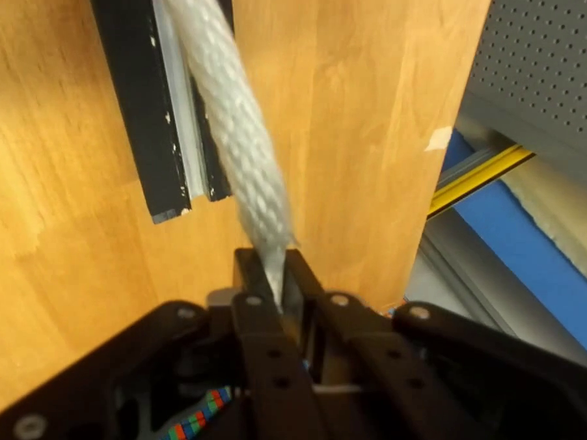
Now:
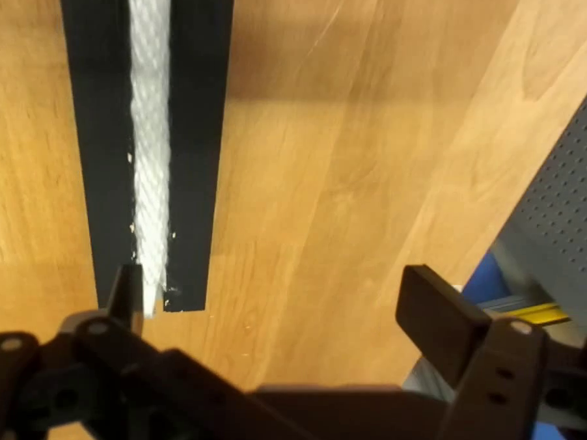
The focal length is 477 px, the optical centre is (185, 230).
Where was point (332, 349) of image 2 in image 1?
[353, 224]
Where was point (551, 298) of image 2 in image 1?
[513, 141]
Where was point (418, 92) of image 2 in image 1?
out of view
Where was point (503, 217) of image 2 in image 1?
[472, 48]
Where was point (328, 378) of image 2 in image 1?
[355, 254]
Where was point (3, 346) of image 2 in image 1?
on the gripper
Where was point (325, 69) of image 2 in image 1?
out of view
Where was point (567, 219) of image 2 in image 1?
[507, 65]
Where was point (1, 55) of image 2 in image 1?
[3, 12]
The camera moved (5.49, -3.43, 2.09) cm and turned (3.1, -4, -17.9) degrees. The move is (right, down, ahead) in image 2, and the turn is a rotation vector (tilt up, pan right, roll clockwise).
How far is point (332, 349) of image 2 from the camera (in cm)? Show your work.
In image 1: (353, 224)
Lens distortion: small
Without the rotation = (353, 224) rotated by (-3.1, 4, 17.9) degrees = (381, 308)
Disparity in x = 381 - 332 = 49 px
Pixels from centre = 381 - 185 = 196 px
Depth = (focal length · move right - pixels from centre · move ahead) / disparity = (477 · 5.49 - 196 · 2.09) / 49 = (2618.73 - 409.64) / 49 = 2209.09 / 49 = 45.1 cm
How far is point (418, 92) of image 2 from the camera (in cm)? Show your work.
In image 1: out of view, so can't triangulate
Depth by eye ≈ 28.2 cm
